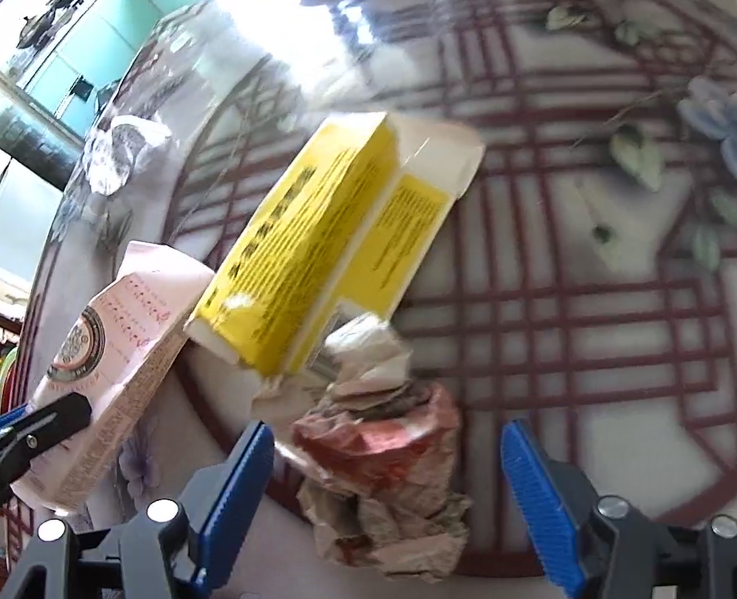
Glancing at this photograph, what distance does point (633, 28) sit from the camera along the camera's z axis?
0.650 feet

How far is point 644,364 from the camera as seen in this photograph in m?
0.138

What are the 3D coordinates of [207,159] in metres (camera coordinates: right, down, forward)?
(-0.120, -0.104, 0.280)

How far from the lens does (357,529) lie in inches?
4.77

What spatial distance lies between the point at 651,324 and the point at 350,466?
130 millimetres

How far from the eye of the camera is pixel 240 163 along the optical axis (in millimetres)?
262

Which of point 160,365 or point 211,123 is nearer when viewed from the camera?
point 160,365

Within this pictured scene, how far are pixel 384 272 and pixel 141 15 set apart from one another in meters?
2.856

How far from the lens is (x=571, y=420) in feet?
0.465

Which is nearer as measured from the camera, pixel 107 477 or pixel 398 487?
pixel 398 487

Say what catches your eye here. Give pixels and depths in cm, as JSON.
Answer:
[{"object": "glossy flower-patterned table", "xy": [629, 369], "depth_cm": 14.0}, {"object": "yellow box", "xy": [318, 234], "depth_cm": 15.5}, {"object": "crumpled wrapper", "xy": [386, 470], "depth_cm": 11.8}]

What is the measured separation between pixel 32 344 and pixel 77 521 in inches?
7.37

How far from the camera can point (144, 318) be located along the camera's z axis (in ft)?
0.609

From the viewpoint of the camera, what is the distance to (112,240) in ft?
0.964

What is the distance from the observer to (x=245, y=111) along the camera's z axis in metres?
0.286

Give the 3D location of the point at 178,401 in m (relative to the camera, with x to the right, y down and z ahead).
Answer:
(-0.106, 0.056, 0.209)

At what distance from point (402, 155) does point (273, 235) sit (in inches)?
2.92

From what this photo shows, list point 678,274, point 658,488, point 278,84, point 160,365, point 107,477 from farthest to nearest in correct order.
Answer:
point 278,84 > point 107,477 > point 160,365 > point 678,274 > point 658,488
